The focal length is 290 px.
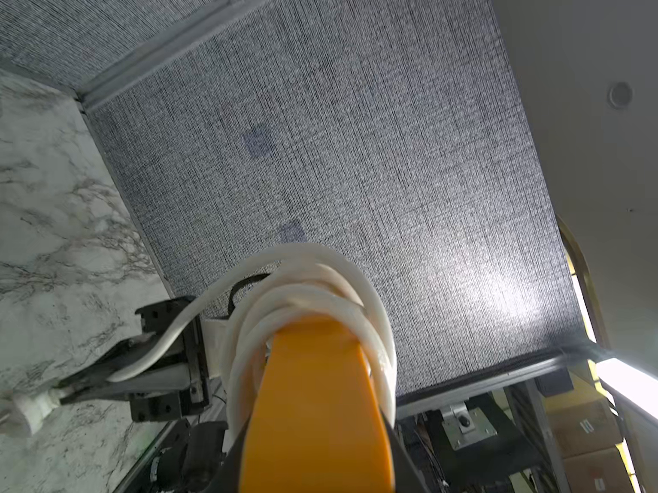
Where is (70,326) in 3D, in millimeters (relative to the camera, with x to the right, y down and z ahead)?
(-432, 126, 447)

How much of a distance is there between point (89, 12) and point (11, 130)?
0.811 feet

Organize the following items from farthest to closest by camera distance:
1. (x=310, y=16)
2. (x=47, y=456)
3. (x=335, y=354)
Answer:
(x=310, y=16), (x=47, y=456), (x=335, y=354)

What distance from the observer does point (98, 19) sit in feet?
1.755

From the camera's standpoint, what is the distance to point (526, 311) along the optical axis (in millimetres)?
755

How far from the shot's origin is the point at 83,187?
0.571 m

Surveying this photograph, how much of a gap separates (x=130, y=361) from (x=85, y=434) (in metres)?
0.366

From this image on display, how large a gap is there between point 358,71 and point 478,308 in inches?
24.24

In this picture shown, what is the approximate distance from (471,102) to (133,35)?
75.4 cm

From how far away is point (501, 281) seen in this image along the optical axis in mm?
746

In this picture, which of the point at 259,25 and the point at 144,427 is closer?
the point at 144,427

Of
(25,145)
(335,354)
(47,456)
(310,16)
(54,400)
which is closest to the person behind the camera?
(335,354)

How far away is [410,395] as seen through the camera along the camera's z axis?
2.608ft

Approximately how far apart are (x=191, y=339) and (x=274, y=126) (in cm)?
57.6

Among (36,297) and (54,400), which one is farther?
(36,297)

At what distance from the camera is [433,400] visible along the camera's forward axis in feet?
2.535

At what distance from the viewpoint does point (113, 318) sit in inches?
20.83

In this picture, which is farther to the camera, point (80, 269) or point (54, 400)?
point (80, 269)

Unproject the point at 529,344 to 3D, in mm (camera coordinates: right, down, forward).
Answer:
(509, 235, 768)

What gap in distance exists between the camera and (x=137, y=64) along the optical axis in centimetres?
65.8

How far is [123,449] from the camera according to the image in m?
0.459

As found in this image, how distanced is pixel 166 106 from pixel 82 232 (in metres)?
0.353

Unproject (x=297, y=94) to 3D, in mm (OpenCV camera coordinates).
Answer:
(-77, -336, 690)
